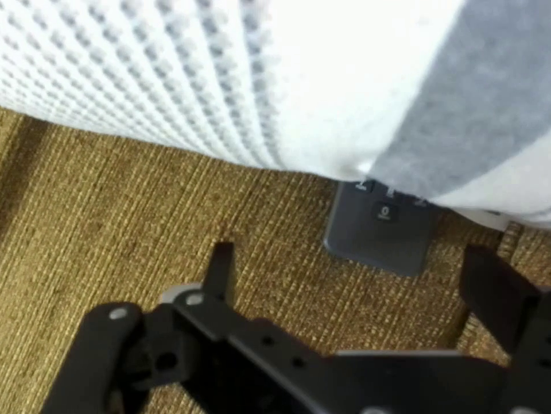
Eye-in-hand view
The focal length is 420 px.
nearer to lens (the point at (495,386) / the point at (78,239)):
The point at (495,386).
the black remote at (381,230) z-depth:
18.6 cm.
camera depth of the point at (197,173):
20.7 cm.
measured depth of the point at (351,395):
7.3 cm.
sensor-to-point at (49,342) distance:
21.5 cm.
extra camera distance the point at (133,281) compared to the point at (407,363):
11.6 cm.
